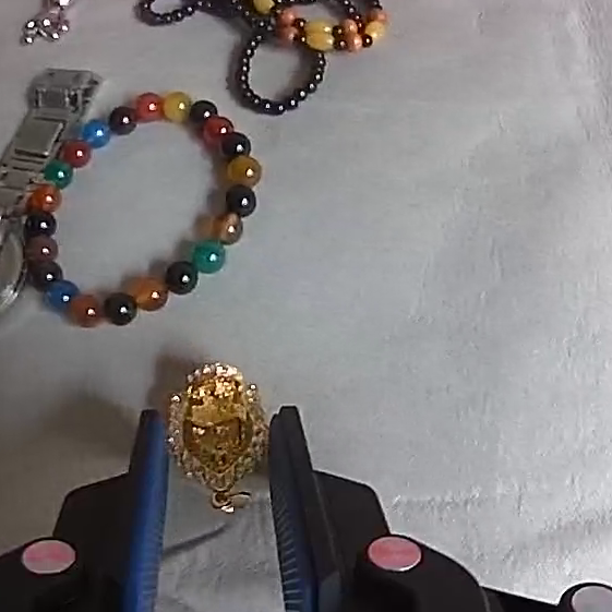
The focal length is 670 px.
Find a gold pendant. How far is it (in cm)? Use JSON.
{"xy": [211, 428], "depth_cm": 13.1}
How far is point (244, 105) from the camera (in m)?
0.182
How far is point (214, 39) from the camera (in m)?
0.199
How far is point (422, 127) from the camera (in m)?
0.167
